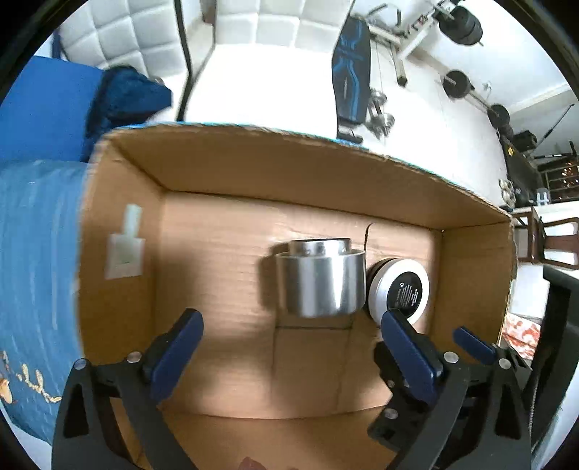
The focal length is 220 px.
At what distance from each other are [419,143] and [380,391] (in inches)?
52.61

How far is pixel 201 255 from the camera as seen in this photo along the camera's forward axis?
196mm

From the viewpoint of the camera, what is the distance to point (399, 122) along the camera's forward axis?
105.1 cm

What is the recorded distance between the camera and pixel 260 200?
0.680 ft

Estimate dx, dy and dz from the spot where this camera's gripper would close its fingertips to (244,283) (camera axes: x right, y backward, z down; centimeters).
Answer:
(-4.3, -7.3, 0.2)

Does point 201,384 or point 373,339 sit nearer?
point 201,384

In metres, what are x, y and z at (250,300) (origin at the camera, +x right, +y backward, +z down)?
(-0.038, -0.205, 0.053)

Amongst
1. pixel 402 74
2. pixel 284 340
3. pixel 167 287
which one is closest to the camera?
pixel 167 287

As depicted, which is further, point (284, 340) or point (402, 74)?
point (402, 74)

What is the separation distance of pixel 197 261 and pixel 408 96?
1598 millimetres

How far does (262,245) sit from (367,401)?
0.814 ft

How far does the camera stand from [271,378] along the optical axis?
0.682ft

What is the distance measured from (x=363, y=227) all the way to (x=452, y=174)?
1405mm

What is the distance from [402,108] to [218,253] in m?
1.444

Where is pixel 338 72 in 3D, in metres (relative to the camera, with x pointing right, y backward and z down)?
(0.235, -0.835, -0.853)

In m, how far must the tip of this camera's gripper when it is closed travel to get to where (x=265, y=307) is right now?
0.085

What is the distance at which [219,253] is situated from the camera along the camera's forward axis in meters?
0.200

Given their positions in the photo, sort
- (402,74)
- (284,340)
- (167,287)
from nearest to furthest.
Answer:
1. (167,287)
2. (284,340)
3. (402,74)

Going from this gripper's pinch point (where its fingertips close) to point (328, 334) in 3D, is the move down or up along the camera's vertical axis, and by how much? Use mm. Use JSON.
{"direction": "down", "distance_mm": 61}

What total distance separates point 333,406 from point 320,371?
6.5cm

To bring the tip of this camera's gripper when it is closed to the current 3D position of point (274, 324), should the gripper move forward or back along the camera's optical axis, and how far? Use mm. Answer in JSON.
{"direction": "forward", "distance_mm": 79}

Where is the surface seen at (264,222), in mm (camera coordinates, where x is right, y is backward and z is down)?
(-24, -208, -21)

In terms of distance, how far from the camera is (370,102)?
952mm

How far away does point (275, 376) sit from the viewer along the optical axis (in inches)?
8.21

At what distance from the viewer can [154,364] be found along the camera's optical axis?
0.063 meters

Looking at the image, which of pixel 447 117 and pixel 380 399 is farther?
pixel 447 117

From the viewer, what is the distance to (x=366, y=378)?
0.230 m
